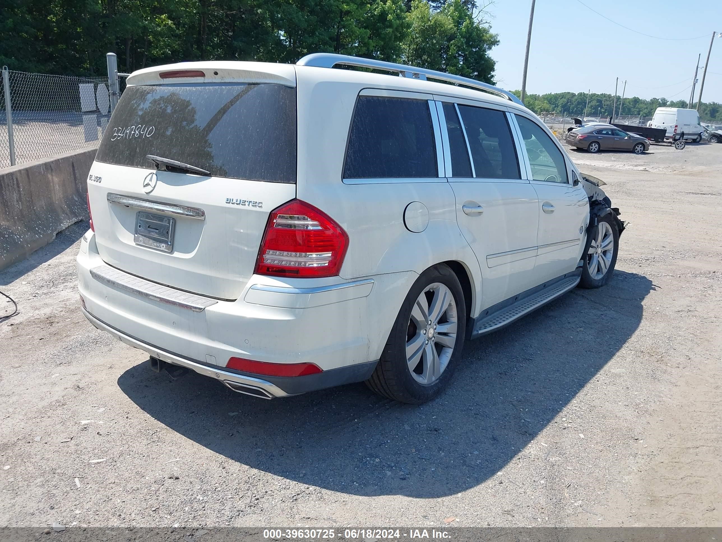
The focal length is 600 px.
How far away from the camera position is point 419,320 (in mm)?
3699

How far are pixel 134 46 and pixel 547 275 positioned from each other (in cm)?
2984

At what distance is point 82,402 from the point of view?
375 centimetres

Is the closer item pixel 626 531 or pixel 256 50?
pixel 626 531

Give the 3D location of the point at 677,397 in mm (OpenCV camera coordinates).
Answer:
(2182, 875, 4148)

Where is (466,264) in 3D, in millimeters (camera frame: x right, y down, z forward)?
(690, -45, 3943)

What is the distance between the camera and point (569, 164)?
5637 millimetres

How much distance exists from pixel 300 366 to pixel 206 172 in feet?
3.62

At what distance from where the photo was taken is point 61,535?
260 centimetres

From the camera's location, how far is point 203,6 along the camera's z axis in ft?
98.8

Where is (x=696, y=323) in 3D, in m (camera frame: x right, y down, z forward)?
(3.19, 0.50, 5.71)

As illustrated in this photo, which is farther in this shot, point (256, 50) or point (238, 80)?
point (256, 50)

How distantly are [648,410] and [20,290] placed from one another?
5548 mm

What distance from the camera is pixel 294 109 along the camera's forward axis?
9.72 feet

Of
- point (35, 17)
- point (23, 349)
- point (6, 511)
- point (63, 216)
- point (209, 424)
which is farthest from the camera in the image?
point (35, 17)

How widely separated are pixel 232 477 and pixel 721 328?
15.8 ft

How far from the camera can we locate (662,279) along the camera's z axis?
7.23 metres

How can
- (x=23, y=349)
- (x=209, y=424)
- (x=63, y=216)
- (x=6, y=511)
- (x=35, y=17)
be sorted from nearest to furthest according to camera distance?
(x=6, y=511), (x=209, y=424), (x=23, y=349), (x=63, y=216), (x=35, y=17)

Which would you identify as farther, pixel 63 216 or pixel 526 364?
pixel 63 216

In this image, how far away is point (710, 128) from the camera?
5694 centimetres

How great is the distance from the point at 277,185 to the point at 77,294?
3740mm

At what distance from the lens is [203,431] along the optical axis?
11.4 ft

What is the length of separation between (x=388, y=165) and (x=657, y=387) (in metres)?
2.59
